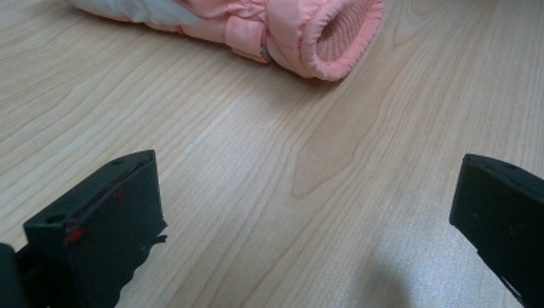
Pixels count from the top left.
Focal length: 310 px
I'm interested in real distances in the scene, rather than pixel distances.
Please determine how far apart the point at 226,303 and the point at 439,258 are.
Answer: Approximately 7.8 cm
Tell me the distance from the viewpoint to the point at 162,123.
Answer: Approximately 15.0 cm
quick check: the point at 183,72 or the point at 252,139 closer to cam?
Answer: The point at 252,139
